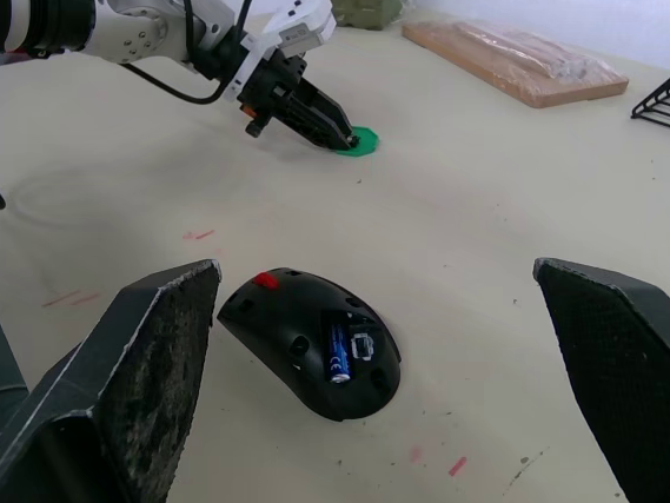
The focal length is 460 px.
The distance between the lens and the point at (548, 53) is 55.6 centimeters.
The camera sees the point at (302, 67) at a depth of 38.5 centimeters.
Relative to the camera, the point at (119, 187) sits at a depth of 37.5 centimeters.
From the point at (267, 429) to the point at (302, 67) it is 29.2 centimeters.
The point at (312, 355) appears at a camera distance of 22.2 centimeters.
